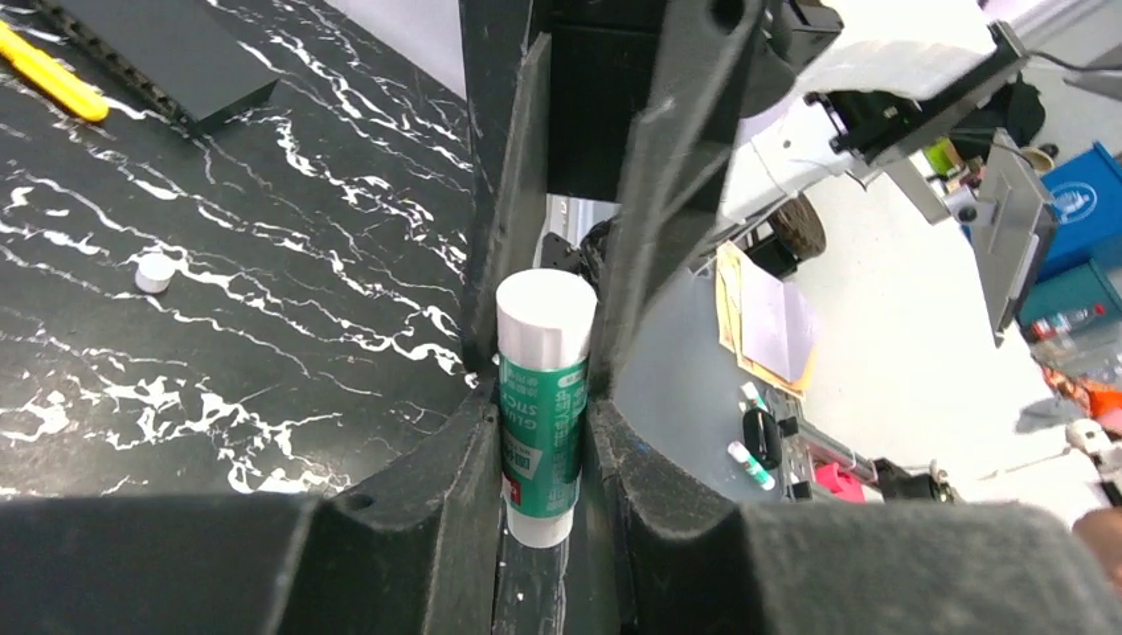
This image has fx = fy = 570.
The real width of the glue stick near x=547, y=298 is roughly 0.02m.
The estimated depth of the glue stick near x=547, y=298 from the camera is 0.11m.
